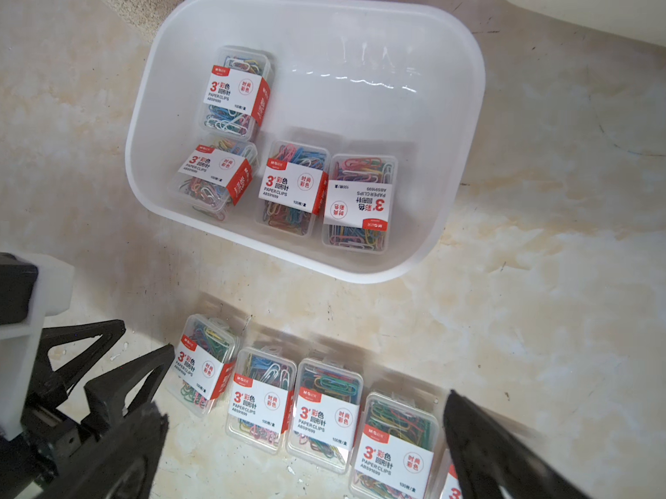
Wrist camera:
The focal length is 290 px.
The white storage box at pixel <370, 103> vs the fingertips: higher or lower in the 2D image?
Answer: higher
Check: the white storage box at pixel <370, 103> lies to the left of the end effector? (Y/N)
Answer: N
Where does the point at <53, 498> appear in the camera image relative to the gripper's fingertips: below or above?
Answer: below
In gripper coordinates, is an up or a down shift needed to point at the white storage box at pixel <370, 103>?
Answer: up
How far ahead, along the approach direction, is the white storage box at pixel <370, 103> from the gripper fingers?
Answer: 214 millimetres
